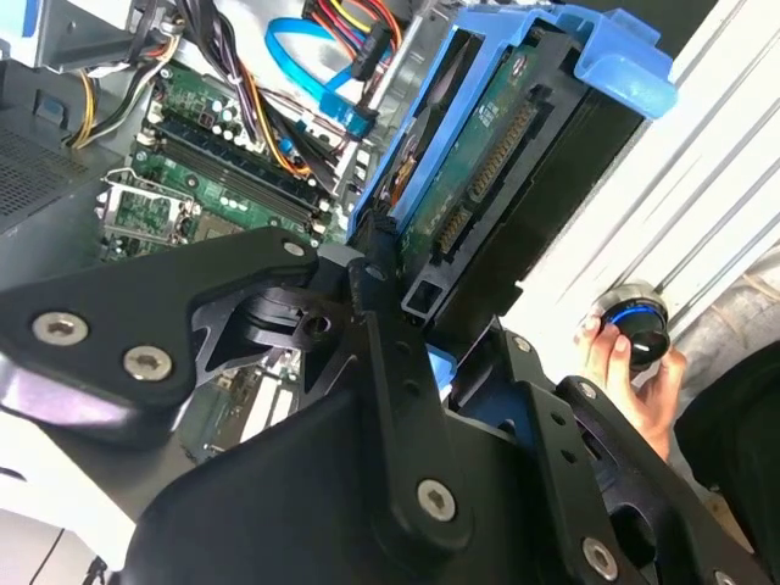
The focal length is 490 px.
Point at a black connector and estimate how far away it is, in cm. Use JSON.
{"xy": [374, 48], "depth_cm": 20.2}
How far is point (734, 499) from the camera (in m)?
0.631
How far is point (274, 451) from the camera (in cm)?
6.6
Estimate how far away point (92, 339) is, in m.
0.064
